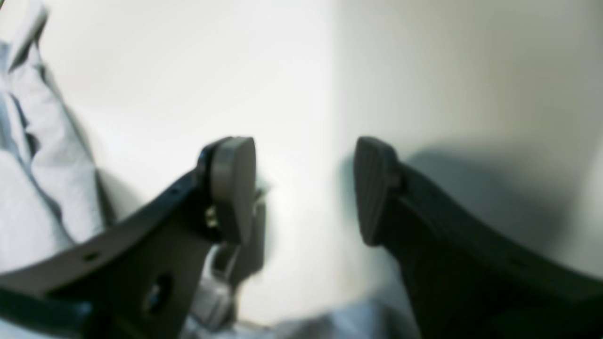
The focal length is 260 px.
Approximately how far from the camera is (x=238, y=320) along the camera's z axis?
6.50 inches

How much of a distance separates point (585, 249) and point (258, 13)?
0.237 meters

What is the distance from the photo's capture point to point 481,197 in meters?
0.133

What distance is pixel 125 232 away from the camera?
64 mm

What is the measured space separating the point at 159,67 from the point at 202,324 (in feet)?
0.656

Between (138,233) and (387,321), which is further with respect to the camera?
(387,321)

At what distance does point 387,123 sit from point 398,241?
9.1cm

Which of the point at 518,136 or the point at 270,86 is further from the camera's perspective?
the point at 270,86

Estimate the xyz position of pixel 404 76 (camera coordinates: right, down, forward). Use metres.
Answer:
(0.061, -0.055, 0.153)

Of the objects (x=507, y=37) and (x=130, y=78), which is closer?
(x=507, y=37)

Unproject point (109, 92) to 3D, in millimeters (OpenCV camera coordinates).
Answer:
(-174, -70, 230)

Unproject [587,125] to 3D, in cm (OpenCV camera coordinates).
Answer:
(13.8, -2.1, 12.3)

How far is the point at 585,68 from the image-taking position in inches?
4.99

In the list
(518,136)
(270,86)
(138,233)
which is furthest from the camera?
(270,86)

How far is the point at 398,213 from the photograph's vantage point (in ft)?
0.253

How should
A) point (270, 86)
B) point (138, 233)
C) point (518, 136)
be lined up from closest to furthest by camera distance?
point (138, 233) < point (518, 136) < point (270, 86)

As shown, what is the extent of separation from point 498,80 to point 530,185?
57 mm

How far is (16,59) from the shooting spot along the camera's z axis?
273 mm

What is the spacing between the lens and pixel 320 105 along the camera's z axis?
16.7 centimetres

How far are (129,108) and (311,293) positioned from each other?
0.208 meters

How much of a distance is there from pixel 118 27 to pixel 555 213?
35.3 cm

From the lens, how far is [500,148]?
133mm

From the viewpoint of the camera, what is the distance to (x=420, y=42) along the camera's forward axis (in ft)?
0.505
